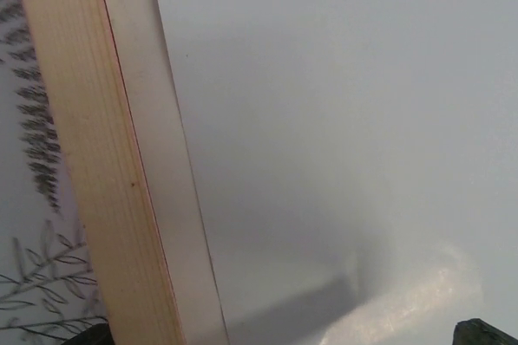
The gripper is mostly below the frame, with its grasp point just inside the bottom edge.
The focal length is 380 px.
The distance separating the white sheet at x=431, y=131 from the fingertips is 0.084 m.
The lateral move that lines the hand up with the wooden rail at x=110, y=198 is 0.034 m to the left.
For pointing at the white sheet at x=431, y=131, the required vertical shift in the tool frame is up.
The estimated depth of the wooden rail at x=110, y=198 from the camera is 0.070 m.
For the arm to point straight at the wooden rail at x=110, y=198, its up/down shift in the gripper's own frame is 0.043 m up.
